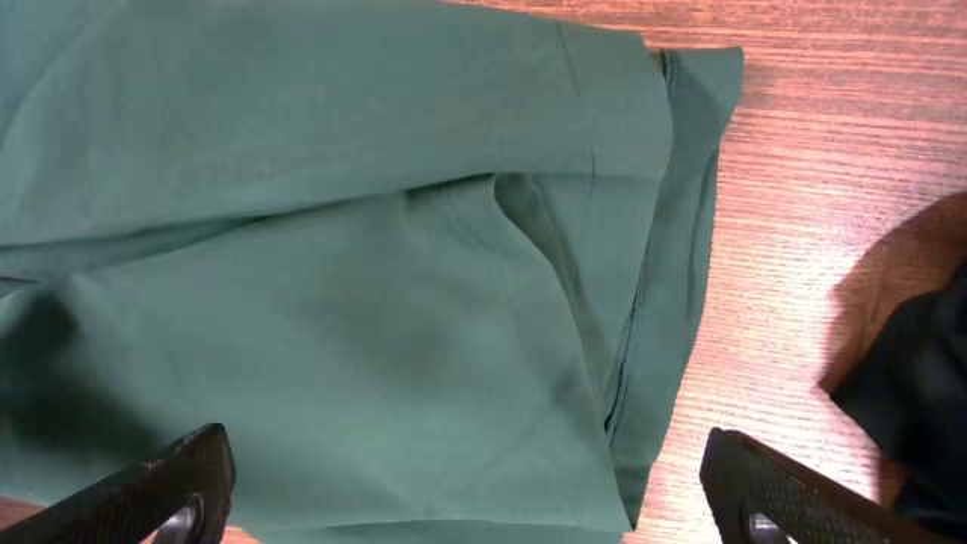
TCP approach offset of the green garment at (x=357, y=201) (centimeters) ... 10.8
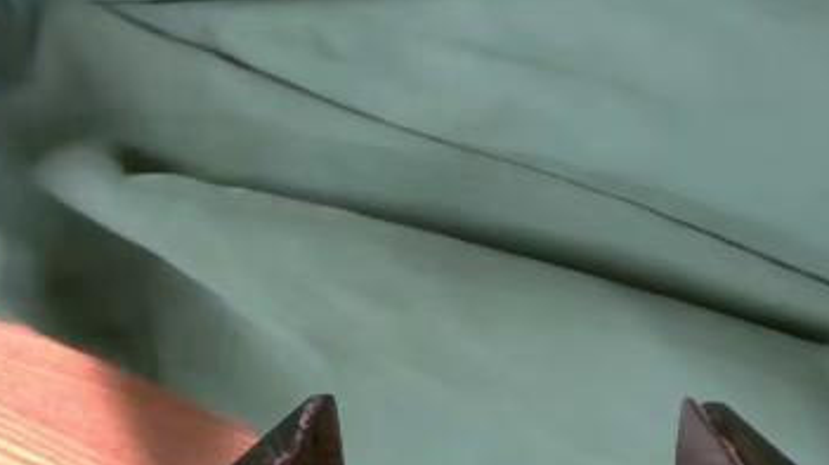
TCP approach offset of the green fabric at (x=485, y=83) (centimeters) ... 15.3
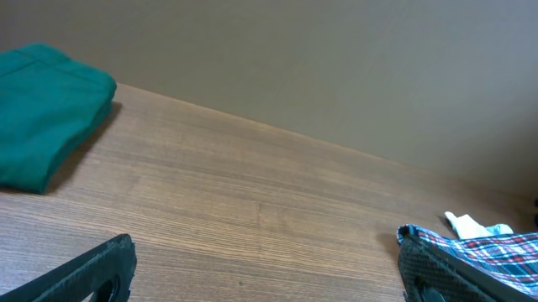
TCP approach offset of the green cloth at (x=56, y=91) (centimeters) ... 29.4
